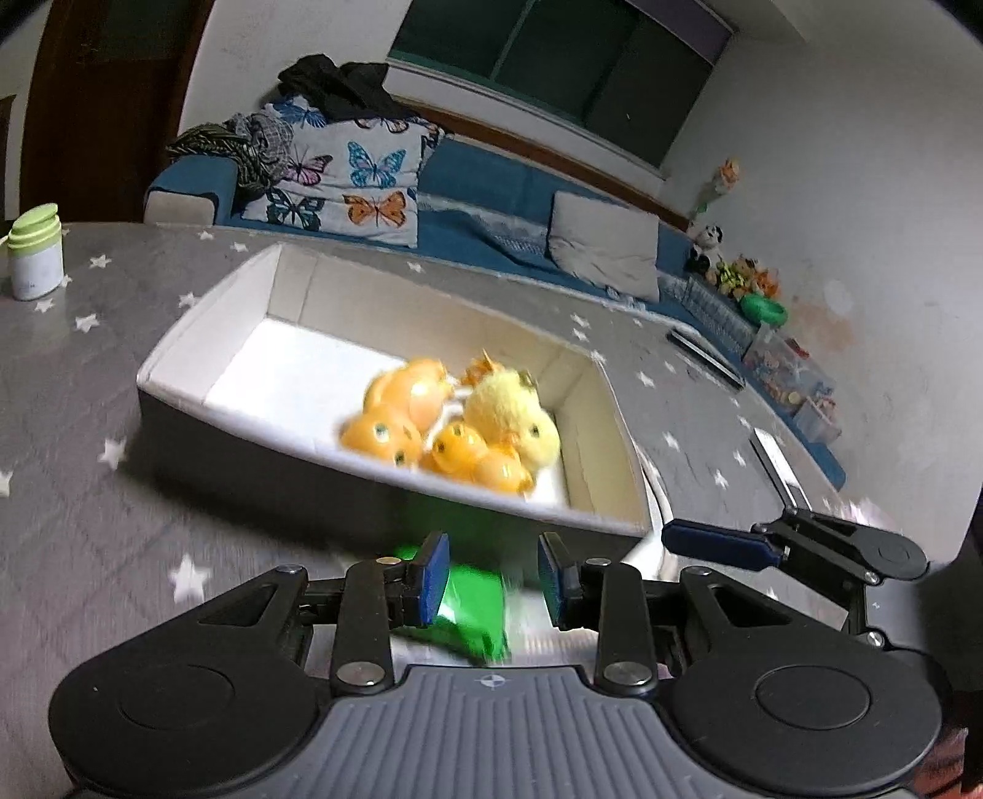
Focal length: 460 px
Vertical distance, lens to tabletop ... 0.217 m
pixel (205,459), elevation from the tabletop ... 0.041 m
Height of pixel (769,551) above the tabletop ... 0.121 m
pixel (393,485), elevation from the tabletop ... 0.064 m
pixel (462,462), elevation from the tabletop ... 0.031 m
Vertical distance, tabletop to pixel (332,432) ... 0.000 m
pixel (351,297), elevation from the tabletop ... 0.046 m
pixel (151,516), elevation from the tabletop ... 0.000 m
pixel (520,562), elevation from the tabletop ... 0.024 m
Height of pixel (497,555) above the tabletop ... 0.027 m
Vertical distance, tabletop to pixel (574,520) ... 0.068 m
